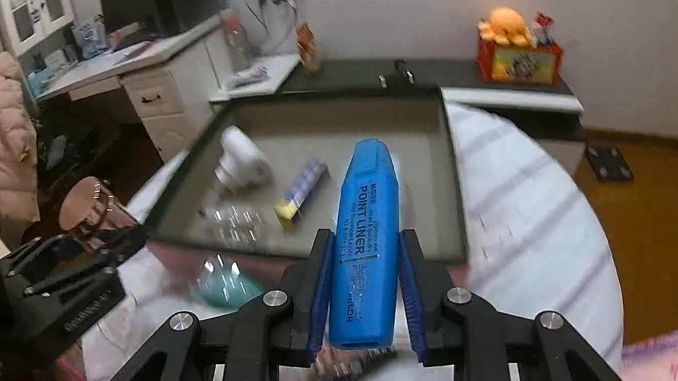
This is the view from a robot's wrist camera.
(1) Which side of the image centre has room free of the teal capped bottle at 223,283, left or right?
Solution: right
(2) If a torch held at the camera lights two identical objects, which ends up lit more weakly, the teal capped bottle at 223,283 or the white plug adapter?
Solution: the white plug adapter
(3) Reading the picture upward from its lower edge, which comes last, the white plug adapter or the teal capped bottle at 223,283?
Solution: the white plug adapter
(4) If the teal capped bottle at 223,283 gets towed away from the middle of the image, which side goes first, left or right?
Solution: left
